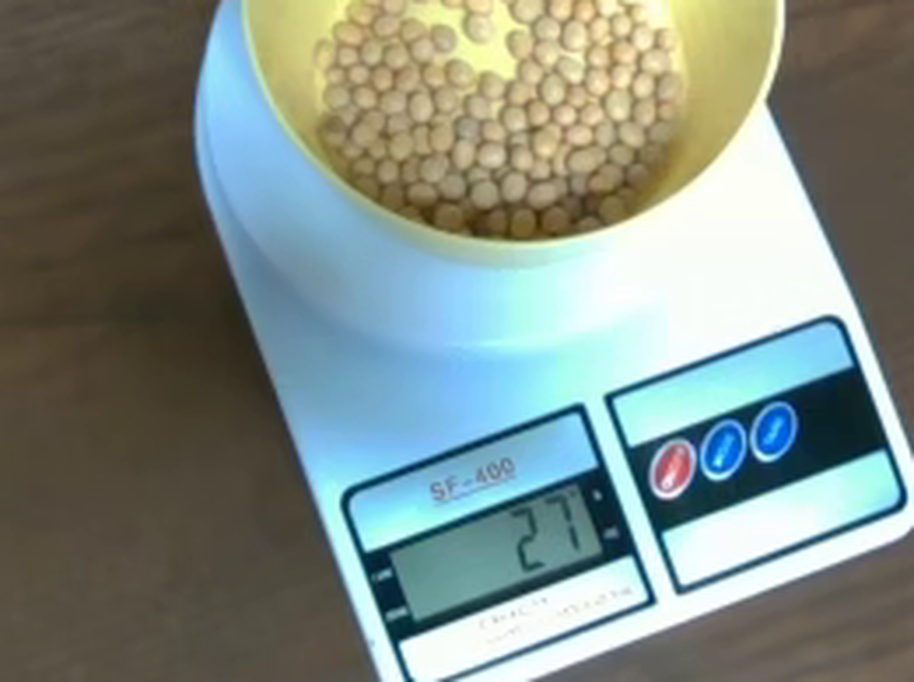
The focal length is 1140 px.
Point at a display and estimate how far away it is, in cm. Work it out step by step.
Position in the image: (509, 547)
Edge pixels: (404, 586), (591, 517)
Size in the image = √((591 - 404)² + (586 - 517)²) = 199 px
True size ≈ 5.1 cm
Distance from the camera = focal length · true size / size in the image = 1140 · 5.1 / 199 = 29.2 cm
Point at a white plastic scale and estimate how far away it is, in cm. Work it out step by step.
Position in the image: (597, 428)
Edge pixels: (271, 374), (795, 175)
Size in the image = √((795 - 271)² + (374 - 175)²) = 561 px
True size ≈ 15.0 cm
Distance from the camera = focal length · true size / size in the image = 1140 · 15.0 / 561 = 30.5 cm
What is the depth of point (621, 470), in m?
0.30
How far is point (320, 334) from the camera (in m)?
0.29
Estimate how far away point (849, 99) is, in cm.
33.5
